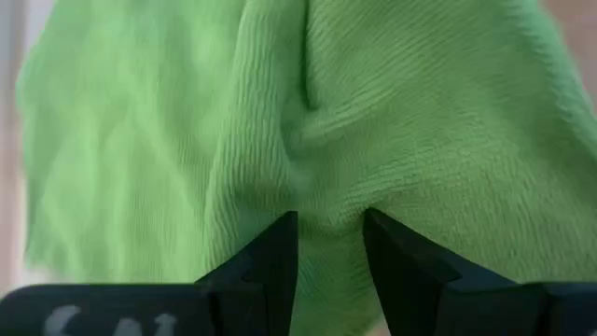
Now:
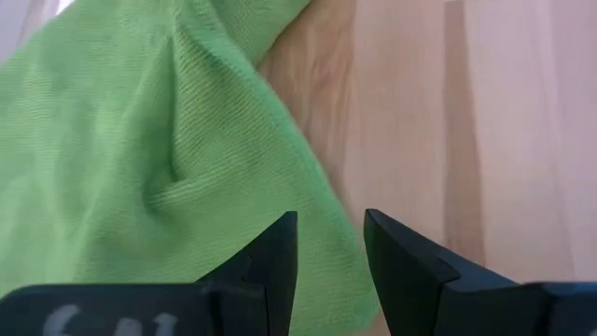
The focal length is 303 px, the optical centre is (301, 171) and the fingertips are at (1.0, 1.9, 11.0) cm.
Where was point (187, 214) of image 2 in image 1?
[330, 152]
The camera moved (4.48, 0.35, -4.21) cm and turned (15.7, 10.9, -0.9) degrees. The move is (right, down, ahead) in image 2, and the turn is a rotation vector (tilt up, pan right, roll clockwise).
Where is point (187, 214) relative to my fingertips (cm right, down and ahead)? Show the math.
In image 1: (330, 152)
Lens distortion: small
With the camera's turn undone = (330, 152) rotated by (-15.7, -10.9, 0.9) degrees = (271, 236)
Parallax in x = 271 - 187 = 84 px
Pixels from centre = 271 - 301 = -30 px
Depth = (focal length * move right - pixels from centre * move ahead) / parallax = (303 * 4.48 - (-30) * (-4.21)) / 84 = (1357.44 - 126.3) / 84 = 1231.14 / 84 = 14.7 cm
Right of the camera = (x - centre x) * depth / focal length = (187 - 301) * 14.7 / 303 = -5.5 cm
Down from the camera = (y - centre y) * depth / focal length = (214 - 171) * 14.7 / 303 = 2.1 cm
From the fingertips = (right, down, depth) - fingertips = (-5.5, 2.1, 14.7) - (1.0, 1.9, 11.0) = (-6.5, 0.2, 3.7) cm
Would closing now pinch that exact spot? no
